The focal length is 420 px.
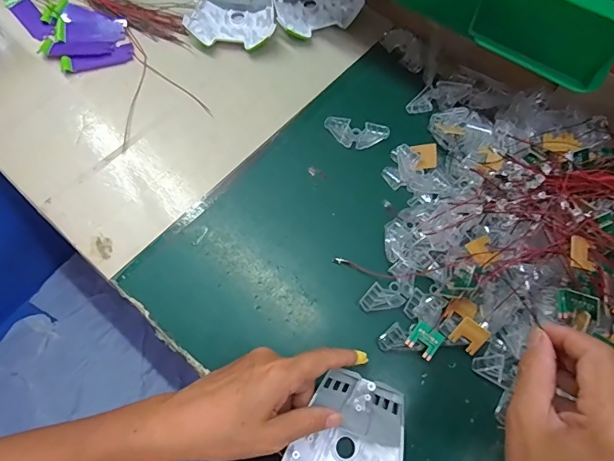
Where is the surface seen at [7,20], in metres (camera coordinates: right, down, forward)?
(-0.358, -0.250, 0.498)

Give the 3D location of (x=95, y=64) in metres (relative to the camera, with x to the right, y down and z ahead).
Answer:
(-0.240, -0.189, 0.473)

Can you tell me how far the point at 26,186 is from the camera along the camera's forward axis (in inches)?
16.44

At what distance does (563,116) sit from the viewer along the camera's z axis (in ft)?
1.377

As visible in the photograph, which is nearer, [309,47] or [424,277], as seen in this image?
[424,277]

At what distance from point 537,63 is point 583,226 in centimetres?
14.6

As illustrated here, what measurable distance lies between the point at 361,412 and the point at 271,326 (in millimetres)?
105

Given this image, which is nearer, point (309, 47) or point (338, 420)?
point (338, 420)

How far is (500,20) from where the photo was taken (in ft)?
1.145

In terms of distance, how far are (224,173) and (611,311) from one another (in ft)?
1.209

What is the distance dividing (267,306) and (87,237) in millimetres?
188

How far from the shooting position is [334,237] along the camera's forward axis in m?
0.406

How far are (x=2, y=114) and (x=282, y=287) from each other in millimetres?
363

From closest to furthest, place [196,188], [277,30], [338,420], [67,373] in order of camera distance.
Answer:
[338,420], [196,188], [277,30], [67,373]

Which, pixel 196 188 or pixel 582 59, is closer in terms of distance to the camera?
pixel 582 59

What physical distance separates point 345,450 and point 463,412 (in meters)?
0.106

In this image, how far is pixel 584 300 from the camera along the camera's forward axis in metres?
0.341

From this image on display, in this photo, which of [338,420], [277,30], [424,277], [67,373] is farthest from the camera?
[67,373]

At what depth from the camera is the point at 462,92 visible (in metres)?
0.446

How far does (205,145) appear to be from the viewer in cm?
44.3

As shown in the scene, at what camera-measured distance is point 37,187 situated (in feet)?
1.366

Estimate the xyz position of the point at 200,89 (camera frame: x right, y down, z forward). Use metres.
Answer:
(-0.120, -0.159, 0.469)

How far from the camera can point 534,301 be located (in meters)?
0.369
